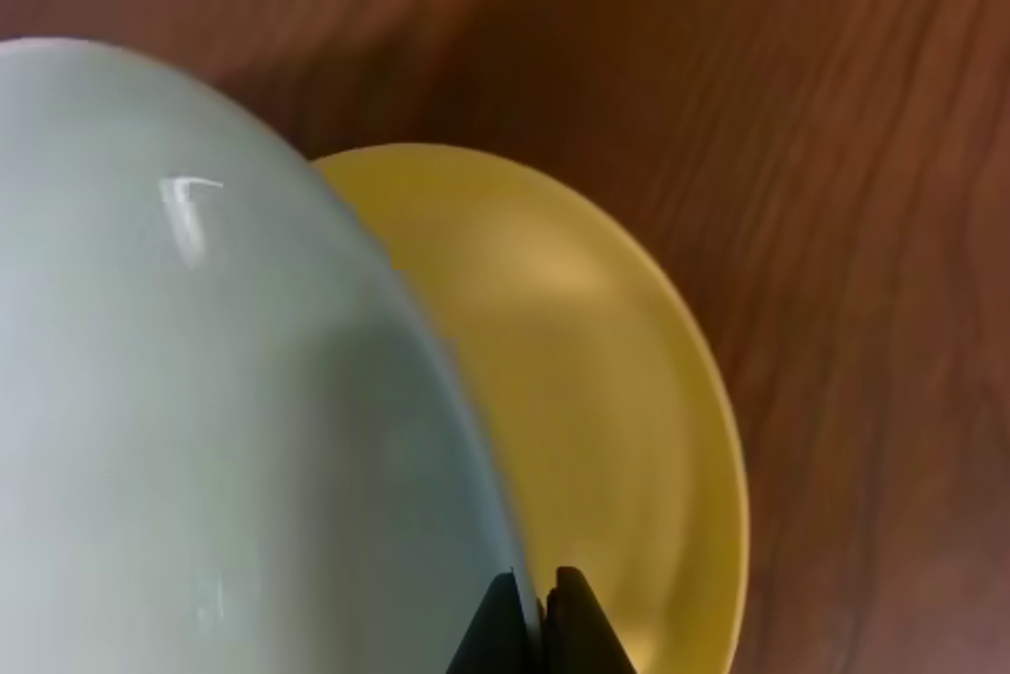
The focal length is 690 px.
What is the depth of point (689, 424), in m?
0.153
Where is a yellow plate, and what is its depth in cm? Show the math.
Position in the image: (548, 295)
Endpoints: (455, 147), (727, 668)
Apparent span = sqrt((727 - 455)^2 + (668 - 147)^2) = 588 px
True span: about 13.4 cm
Depth = focal length * true span / apparent span = 690 * 13.4 / 588 = 15.7 cm
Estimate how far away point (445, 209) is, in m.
0.173
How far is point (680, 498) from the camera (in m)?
0.152
